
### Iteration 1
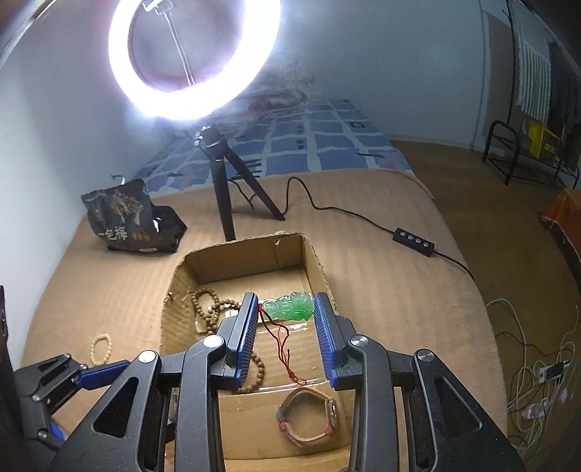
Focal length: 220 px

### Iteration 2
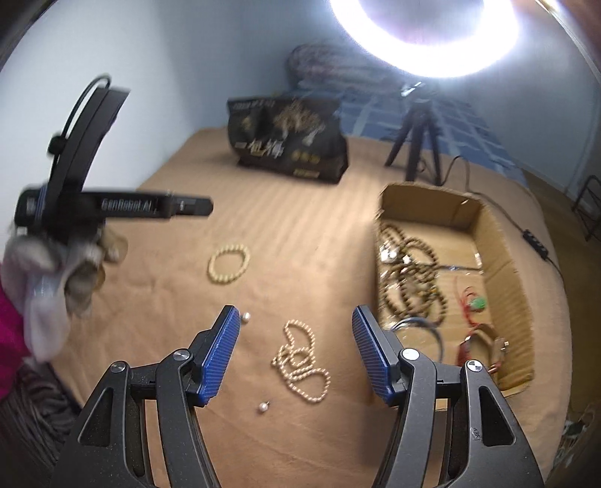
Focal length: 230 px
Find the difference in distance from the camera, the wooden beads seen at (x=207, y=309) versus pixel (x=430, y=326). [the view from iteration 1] about 2.0 inches
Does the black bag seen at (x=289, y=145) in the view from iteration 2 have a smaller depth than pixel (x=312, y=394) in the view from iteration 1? no
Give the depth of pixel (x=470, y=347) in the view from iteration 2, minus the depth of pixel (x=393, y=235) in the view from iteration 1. -5.7 inches
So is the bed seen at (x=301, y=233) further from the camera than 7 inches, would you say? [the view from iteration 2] yes
